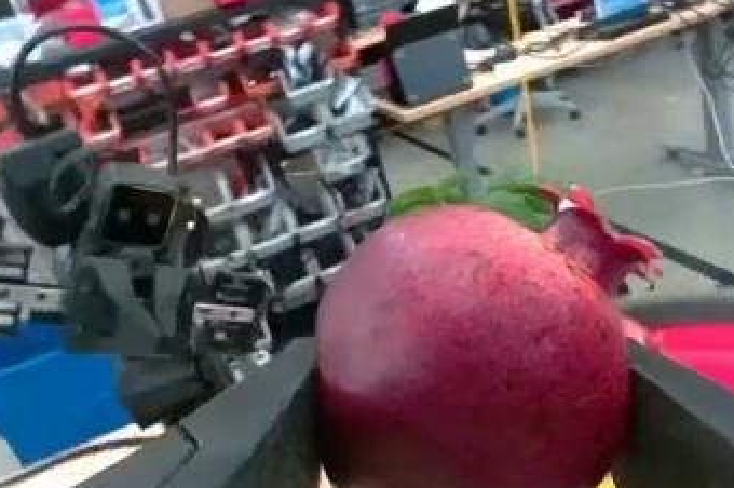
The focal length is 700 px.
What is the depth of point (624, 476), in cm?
9.4
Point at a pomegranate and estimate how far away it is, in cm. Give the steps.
Pixel: (469, 331)
Opposite edges: (318, 365), (624, 365)
Size in pixels = 624 - 318 = 306 px
Physical size ~ 4.0 cm
Distance from the camera = focal length * physical size / size in pixels = 700 * 4.0 / 306 = 9.2 cm
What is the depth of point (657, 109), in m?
4.24
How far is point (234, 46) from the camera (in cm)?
211.4
